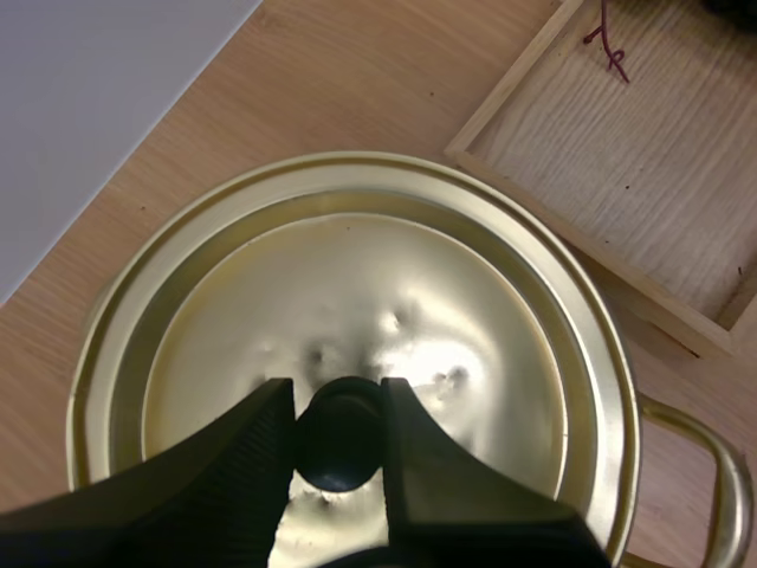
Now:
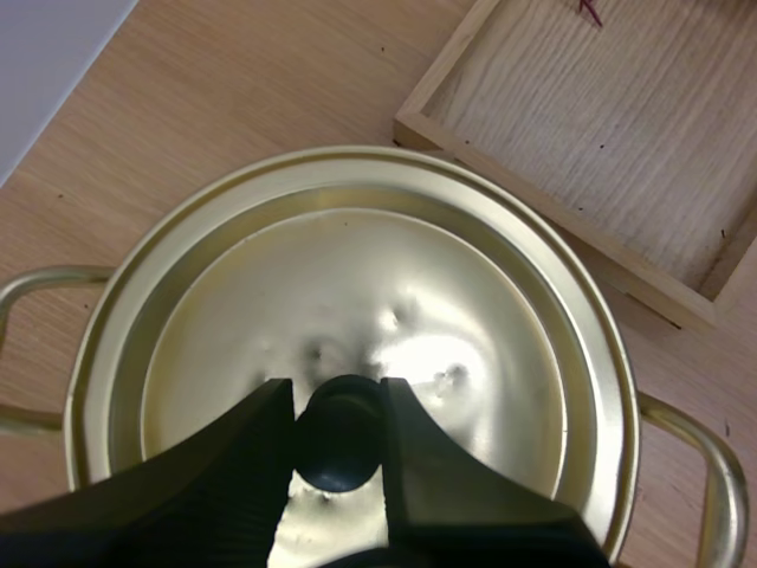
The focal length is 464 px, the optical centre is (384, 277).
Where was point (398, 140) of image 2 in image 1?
hidden
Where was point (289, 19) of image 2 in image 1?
[351, 66]
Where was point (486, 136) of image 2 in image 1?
[523, 173]
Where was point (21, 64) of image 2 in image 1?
[123, 96]
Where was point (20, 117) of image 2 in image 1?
[117, 140]
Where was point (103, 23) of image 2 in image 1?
[193, 64]
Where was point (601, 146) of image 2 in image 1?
[627, 186]
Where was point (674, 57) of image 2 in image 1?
[695, 111]
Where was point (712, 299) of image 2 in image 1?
[729, 329]
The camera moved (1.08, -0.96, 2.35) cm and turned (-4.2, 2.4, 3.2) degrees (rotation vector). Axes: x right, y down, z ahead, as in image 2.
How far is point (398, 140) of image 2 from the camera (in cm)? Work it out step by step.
Same point in image 1: hidden, so can't triangulate
Estimated depth ≈ 21.4 cm
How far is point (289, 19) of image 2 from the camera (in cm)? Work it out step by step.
Same point in image 1: (351, 66)
Lens distortion: small
Without the rotation = (351, 66) rotated by (4.2, -2.4, -3.2) degrees = (317, 25)
Shift in x = 317 - 289 = 28 px
Pixels from centre = 317 - 384 = -67 px
Depth = (focal length × move right - pixels from centre × move ahead) / shift = (464 × 1.08 - (-67) × 2.35) / 28 = (501.12 - (-157.45)) / 28 = 658.57 / 28 = 23.5 cm
